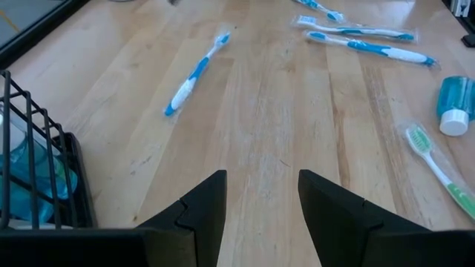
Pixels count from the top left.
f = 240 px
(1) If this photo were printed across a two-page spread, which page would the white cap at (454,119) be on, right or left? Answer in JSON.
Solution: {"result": "right"}
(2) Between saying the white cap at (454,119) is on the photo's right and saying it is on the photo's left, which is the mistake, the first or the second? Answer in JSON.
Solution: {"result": "the second"}
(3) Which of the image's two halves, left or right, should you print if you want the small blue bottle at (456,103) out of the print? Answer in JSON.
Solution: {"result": "left"}
